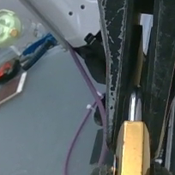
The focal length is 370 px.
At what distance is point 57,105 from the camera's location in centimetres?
76.8

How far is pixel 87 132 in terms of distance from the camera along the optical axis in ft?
2.08

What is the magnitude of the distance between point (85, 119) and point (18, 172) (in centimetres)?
15.9

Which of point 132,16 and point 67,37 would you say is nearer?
point 132,16

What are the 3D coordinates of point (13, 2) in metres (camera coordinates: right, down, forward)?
(-0.204, -0.240, 1.078)

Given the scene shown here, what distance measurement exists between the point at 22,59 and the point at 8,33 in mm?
82

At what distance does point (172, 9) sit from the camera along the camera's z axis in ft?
0.44

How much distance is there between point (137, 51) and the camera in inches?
5.72

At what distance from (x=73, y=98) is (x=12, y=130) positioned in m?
0.17

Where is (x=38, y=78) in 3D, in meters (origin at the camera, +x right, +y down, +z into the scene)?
(-0.115, -0.022, 0.920)

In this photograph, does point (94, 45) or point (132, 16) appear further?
point (94, 45)

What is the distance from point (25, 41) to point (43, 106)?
0.36 meters

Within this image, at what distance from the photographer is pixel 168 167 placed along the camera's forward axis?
47.2 cm

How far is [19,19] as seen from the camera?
1088 millimetres

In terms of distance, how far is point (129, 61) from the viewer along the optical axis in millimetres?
146

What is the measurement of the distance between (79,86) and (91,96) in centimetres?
6.3

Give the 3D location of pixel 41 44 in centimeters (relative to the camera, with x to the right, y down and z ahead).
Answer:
(-12.0, -11.8, 103.3)

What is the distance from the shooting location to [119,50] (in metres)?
0.14

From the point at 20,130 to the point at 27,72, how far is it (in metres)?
0.23

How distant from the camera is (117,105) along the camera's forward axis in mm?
147
